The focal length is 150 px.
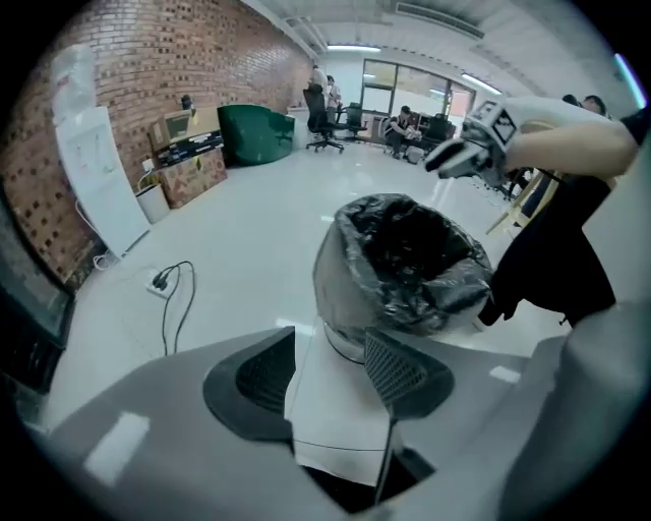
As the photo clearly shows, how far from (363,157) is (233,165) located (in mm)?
1878

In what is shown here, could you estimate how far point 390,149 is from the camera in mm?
2655

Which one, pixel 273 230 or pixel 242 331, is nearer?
pixel 242 331

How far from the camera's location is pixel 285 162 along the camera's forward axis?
5.388 ft

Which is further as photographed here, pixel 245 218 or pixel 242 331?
pixel 245 218

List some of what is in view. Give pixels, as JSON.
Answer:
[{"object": "black trash bag", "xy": [408, 265]}]

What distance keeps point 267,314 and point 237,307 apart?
0.328 feet

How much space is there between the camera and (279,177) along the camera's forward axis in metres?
1.233

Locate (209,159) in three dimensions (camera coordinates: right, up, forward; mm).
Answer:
(-1021, 836, 992)

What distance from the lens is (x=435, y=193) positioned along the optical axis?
124.7cm

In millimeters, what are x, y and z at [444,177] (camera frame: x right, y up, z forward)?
(217, 148, 229)

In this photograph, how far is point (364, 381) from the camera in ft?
1.001

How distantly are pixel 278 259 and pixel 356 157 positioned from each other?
220.6 cm

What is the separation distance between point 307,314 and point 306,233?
379mm

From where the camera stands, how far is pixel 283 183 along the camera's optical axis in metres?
1.123

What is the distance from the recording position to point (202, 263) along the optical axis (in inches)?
20.68

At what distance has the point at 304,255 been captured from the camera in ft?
1.917

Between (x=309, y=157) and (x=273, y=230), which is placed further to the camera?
(x=309, y=157)
